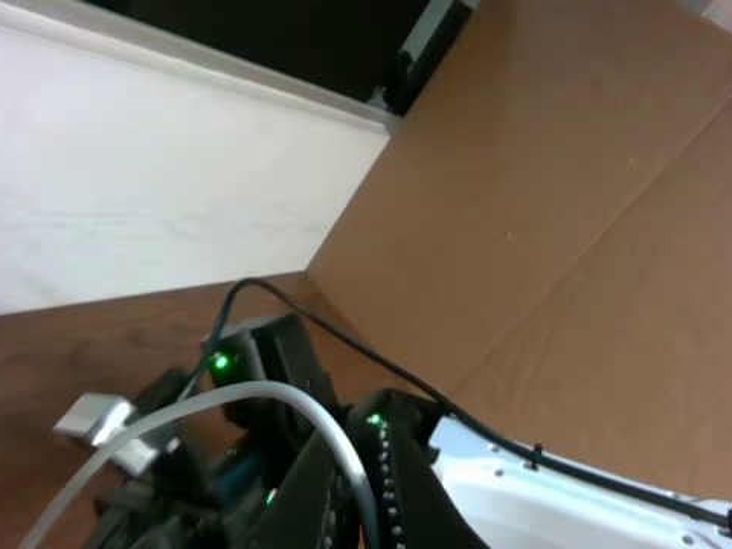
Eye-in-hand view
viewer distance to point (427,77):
0.92 m
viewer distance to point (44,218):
0.55 m
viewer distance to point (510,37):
0.82 m
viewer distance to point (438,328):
0.96 m
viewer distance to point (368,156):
0.95 m
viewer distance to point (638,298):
0.78 m
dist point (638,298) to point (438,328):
0.35 m
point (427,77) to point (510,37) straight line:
0.16 m
